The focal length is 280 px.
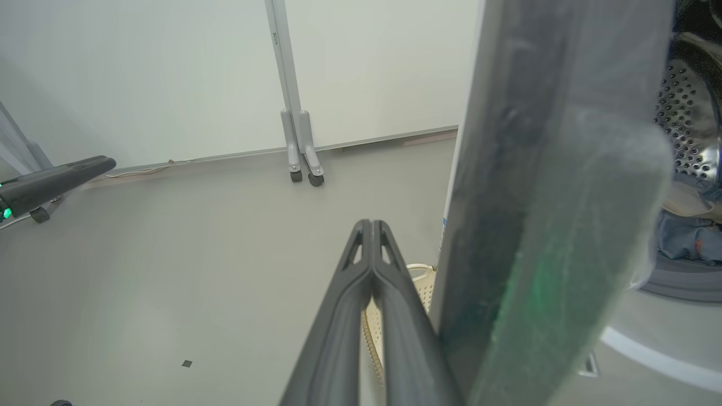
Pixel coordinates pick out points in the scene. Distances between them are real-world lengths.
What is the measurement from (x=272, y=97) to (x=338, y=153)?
295 mm

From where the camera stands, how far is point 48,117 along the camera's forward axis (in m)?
0.821

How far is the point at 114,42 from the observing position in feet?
2.533

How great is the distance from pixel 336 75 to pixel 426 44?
0.941 feet

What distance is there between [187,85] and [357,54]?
0.543 metres

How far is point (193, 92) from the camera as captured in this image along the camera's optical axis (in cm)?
88.3

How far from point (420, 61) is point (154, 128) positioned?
0.902 meters

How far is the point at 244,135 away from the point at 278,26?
369mm

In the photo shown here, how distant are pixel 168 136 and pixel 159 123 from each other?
0.152 ft

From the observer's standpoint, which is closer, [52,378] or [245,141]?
[52,378]

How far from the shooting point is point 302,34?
2.694 feet

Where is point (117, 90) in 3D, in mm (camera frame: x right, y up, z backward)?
(-750, 342, -844)

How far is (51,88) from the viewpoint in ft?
2.573

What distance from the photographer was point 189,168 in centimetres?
99.3

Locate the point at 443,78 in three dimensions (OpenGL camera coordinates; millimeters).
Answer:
(268, 381, -864)

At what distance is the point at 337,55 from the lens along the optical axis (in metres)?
0.854

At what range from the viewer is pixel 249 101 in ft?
3.026

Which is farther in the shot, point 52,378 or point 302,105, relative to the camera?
point 302,105

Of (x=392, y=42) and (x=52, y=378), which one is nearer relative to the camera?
(x=52, y=378)

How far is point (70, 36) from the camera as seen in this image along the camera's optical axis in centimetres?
74.3

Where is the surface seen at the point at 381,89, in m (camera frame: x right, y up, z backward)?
(0.077, 0.358, -0.896)
